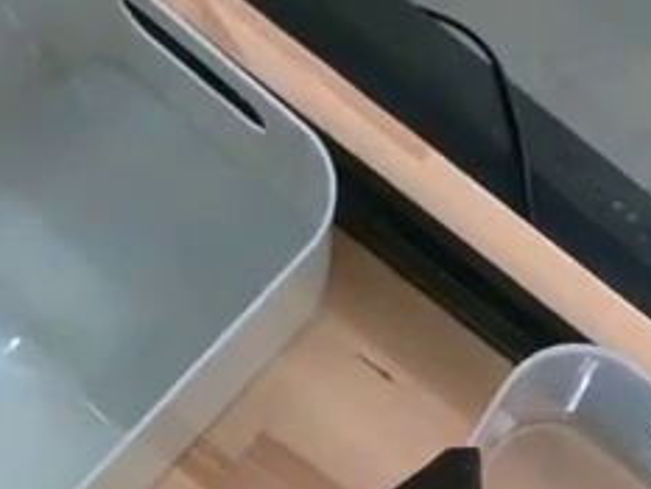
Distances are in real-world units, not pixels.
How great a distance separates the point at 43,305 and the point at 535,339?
0.17 meters

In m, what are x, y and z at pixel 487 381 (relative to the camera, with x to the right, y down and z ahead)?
(0.057, 0.048, 0.315)

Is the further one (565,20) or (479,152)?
(565,20)

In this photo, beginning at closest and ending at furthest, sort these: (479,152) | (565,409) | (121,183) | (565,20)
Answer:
1. (565,409)
2. (121,183)
3. (479,152)
4. (565,20)

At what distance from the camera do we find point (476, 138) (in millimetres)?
721

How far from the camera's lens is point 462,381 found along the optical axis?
315mm

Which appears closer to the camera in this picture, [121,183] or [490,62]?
[121,183]

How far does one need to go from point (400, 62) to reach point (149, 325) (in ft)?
1.53

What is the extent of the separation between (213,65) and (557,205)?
472mm

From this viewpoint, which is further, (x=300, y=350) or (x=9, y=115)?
(x=9, y=115)

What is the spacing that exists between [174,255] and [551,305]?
13.2 cm

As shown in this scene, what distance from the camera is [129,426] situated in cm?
32.1

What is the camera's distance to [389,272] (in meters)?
0.33

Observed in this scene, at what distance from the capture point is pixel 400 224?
0.32 meters

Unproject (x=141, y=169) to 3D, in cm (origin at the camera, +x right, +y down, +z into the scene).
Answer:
(-6.1, -2.6, 34.7)

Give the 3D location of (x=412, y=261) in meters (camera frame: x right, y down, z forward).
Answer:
(0.031, 0.006, 0.318)

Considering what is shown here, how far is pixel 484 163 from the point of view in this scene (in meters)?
0.71

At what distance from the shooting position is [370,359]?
1.053 ft

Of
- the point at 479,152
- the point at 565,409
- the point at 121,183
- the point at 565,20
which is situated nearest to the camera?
the point at 565,409

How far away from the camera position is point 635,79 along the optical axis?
1.29 metres

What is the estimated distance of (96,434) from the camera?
32.1cm

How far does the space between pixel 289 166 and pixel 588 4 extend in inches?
45.55
